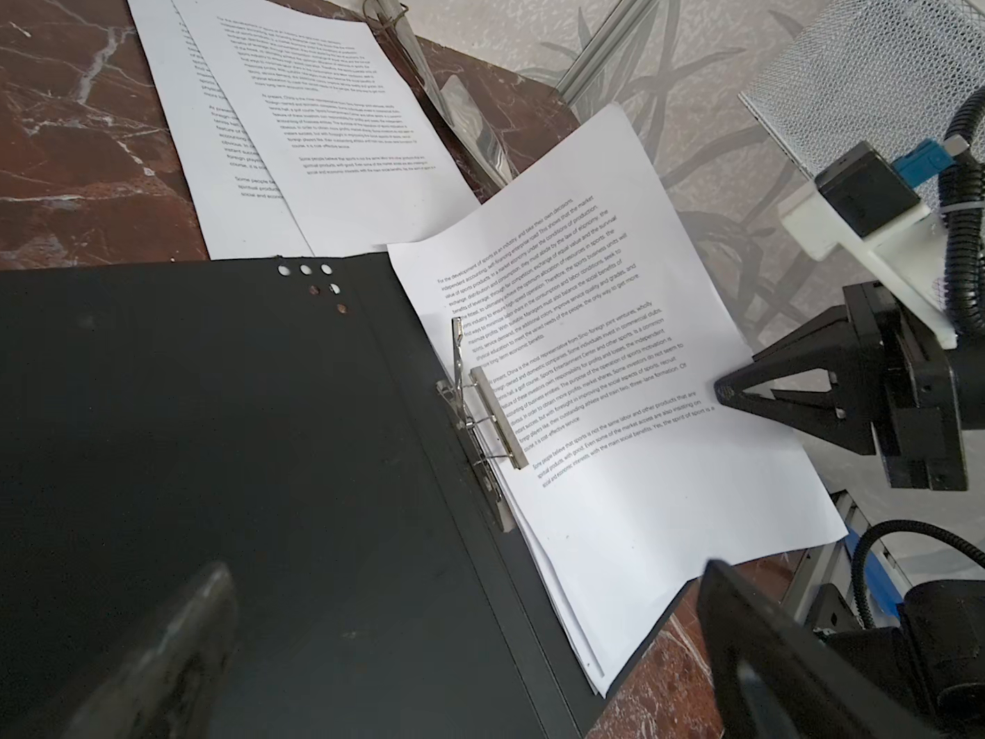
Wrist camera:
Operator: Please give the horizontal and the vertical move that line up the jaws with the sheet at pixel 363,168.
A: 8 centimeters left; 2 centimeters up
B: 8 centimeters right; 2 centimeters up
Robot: A
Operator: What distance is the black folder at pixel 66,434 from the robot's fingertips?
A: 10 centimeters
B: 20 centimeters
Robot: B
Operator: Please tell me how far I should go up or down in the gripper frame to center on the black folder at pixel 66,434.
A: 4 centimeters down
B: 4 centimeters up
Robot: A
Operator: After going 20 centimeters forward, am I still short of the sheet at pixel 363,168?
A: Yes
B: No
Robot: A
